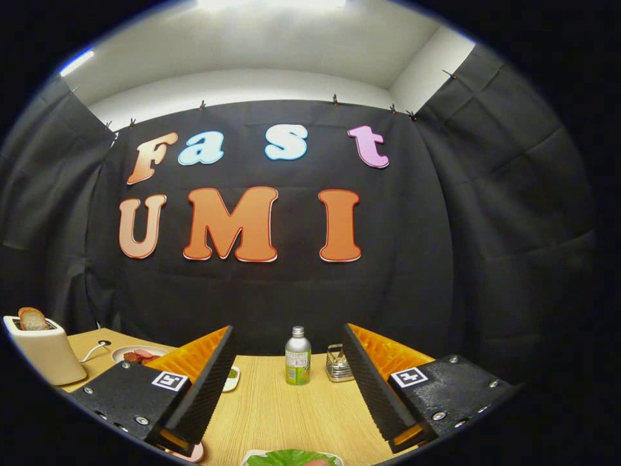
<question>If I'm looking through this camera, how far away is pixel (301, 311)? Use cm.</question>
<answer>70.3 centimetres</answer>
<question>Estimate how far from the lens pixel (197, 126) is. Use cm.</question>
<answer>89.7 centimetres</answer>
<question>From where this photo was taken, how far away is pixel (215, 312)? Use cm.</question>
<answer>68.1 centimetres</answer>
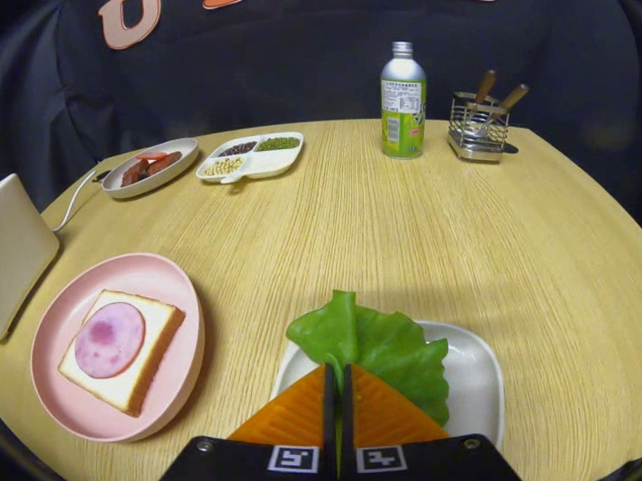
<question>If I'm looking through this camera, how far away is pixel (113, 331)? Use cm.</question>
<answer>18.4 centimetres</answer>
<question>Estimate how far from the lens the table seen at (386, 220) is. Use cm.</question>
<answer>29.9 centimetres</answer>
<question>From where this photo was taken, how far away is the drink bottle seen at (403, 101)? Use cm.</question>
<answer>33.4 centimetres</answer>
